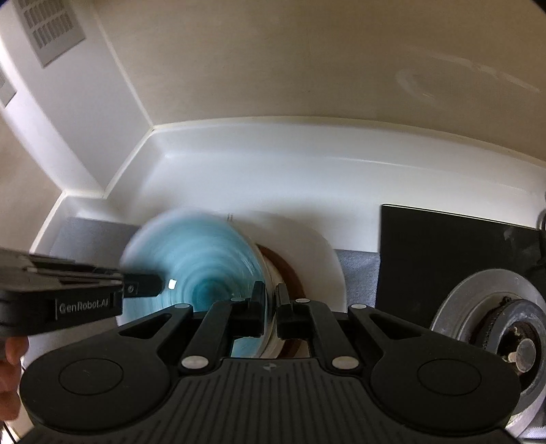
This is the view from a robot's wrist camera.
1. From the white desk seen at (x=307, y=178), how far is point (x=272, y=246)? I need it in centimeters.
13.0 cm
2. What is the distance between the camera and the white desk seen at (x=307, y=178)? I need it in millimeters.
332 mm
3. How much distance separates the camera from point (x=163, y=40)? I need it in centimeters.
24.8 cm
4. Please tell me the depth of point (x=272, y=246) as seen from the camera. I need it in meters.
0.245 m
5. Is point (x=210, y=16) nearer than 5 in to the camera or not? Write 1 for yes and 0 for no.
0
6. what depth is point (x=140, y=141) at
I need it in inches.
14.9 in
